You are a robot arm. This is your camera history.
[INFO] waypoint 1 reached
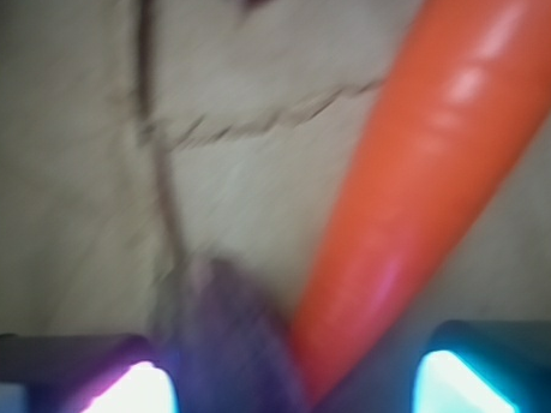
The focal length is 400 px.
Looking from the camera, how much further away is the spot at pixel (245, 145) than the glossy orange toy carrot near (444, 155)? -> roughly 2.1cm
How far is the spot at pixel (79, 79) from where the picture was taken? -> roughly 8.4cm
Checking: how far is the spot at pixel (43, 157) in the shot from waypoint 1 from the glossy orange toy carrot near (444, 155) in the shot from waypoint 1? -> roughly 8.0cm
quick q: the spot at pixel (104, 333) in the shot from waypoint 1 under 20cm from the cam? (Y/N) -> Y
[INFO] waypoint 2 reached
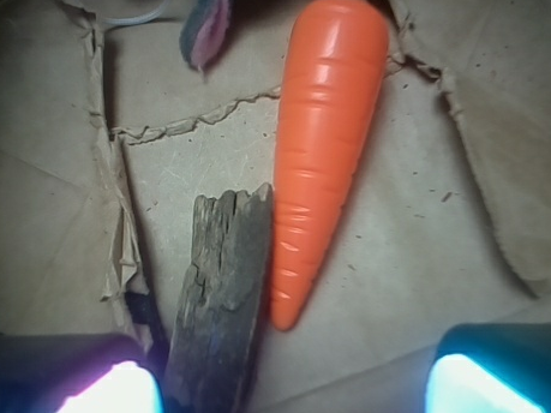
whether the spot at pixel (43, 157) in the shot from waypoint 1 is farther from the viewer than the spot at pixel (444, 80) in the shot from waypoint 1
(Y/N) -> Y
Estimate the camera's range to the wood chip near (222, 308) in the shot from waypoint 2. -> roughly 10.7cm
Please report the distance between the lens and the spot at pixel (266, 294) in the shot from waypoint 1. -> roughly 8.4cm
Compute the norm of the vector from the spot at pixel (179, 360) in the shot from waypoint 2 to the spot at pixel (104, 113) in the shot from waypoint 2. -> roughly 8.2cm
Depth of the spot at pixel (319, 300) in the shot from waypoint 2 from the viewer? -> roughly 11.5cm
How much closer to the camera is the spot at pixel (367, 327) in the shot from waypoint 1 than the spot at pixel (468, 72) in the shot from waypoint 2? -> 5.6cm
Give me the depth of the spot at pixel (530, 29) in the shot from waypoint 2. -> roughly 12.8cm
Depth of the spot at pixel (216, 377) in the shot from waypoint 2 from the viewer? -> roughly 10.4cm
